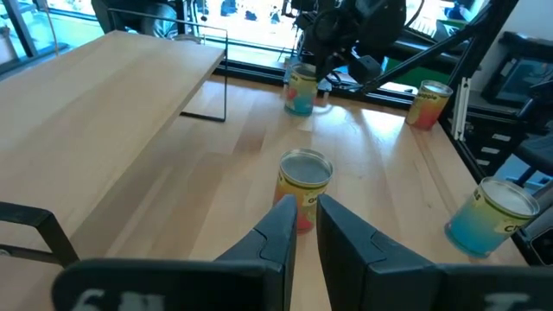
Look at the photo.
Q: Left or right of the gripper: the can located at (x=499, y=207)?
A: Right.
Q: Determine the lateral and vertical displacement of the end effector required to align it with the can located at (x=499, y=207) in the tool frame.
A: 26.5 centimetres to the right, then 12.1 centimetres down.
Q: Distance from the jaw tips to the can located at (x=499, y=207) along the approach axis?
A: 20.9 centimetres.
